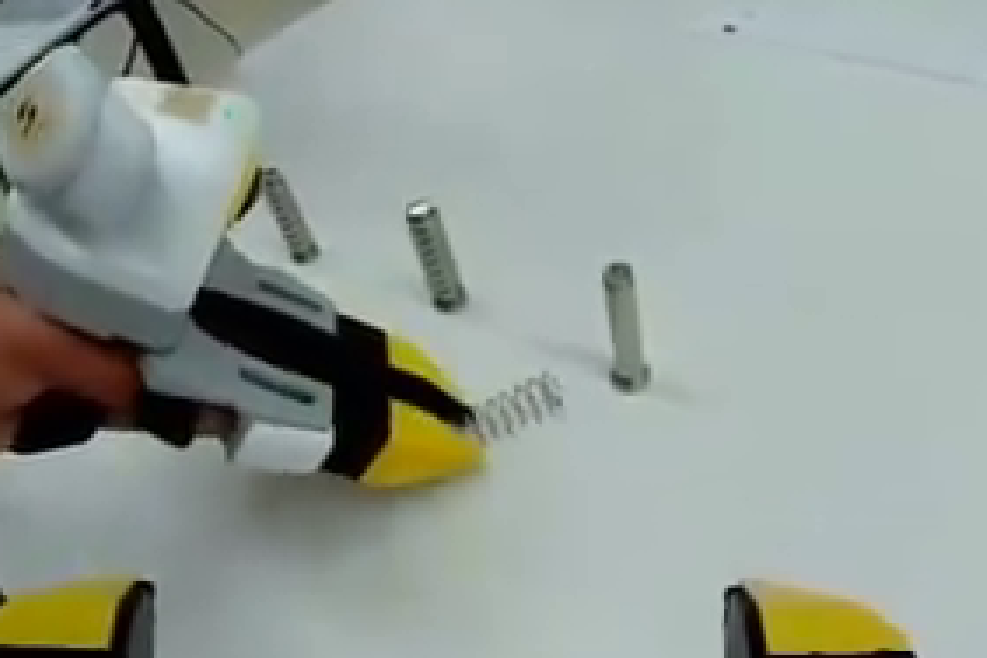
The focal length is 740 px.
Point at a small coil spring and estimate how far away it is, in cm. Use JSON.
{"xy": [530, 400], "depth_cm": 30.1}
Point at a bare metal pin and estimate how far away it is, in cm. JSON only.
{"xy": [432, 239], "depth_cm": 33.3}
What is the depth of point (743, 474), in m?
0.244
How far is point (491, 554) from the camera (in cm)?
25.1
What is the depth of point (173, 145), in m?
0.194
